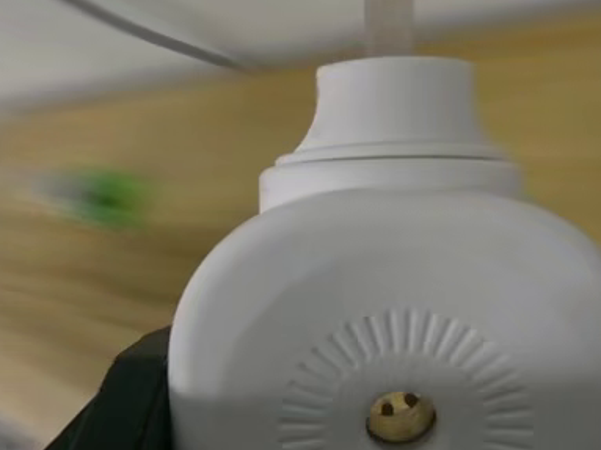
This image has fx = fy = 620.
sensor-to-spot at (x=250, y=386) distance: 3 inches
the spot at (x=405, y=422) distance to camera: 3 inches
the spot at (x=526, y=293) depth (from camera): 3 inches
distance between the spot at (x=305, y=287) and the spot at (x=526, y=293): 1 inch
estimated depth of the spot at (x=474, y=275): 3 inches
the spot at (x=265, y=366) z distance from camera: 3 inches
